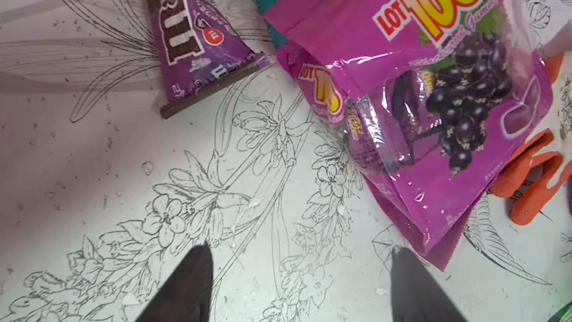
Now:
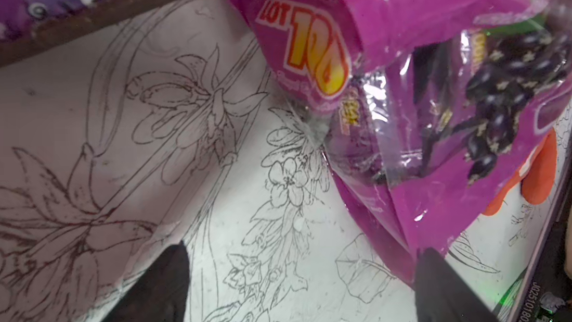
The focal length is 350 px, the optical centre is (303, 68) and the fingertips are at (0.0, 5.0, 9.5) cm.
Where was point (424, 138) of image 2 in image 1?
[409, 140]
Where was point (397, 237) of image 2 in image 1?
[407, 215]
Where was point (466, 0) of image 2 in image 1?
[391, 57]
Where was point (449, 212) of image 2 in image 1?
[444, 197]
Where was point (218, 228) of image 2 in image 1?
[286, 205]
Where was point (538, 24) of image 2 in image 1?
[453, 61]
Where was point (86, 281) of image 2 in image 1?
[217, 224]
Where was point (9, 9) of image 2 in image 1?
[187, 83]
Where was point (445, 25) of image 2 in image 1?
[392, 70]
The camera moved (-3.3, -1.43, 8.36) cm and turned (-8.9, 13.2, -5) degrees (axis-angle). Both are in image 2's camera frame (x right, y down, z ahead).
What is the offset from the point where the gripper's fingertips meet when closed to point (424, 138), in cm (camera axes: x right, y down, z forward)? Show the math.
Same point in image 1: (409, 140)
Lens distortion: small
Corrected for the turn = (409, 140) rotated by (8.9, -13.2, 5) degrees = (320, 88)
Parallax in x = 320 - 424 = -104 px
Pixels from centre = 320 - 303 = 17 px
Depth = (focal length * move right - pixels from centre * move ahead) / parallax = (350 * (-3.3) - 17 * 8.36) / (-104) = (-1155 - 142.12) / (-104) = -1297.12 / (-104) = 12.5 cm
Right of the camera ≈ 4.4 cm
Down from the camera ≈ 2.3 cm
From the fingertips = (right, down, depth) - fingertips = (4.4, 2.3, 12.5) - (0.0, 5.0, 9.5) = (4.4, -2.7, 3.0) cm
Between the fingers? no
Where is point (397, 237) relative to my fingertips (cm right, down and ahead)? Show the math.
Same point in image 1: (407, 215)
Lens distortion: small
Corrected for the turn = (407, 215) rotated by (8.9, -13.2, 5) degrees = (311, 155)
Parallax in x = 311 - 397 = -86 px
Pixels from centre = 311 - 303 = 8 px
Depth = (focal length * move right - pixels from centre * move ahead) / parallax = (350 * (-3.3) - 8 * 8.36) / (-86) = (-1155 - 66.88) / (-86) = -1221.88 / (-86) = 14.2 cm
Right of the camera ≈ 3.8 cm
Down from the camera ≈ 6.5 cm
From the fingertips = (right, down, depth) - fingertips = (3.8, 6.5, 14.2) - (0.0, 5.0, 9.5) = (3.8, 1.5, 4.7) cm
Between the fingers? no
